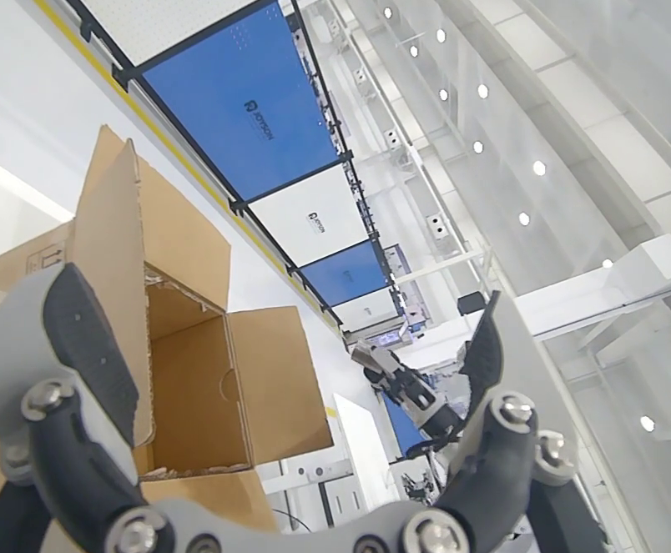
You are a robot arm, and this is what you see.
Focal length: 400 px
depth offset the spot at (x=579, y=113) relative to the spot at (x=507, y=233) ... -6.0 feet
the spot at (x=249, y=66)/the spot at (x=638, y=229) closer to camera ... The spot at (x=249, y=66)
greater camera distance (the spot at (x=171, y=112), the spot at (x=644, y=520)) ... The spot at (x=644, y=520)
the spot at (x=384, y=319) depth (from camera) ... 21.5 feet
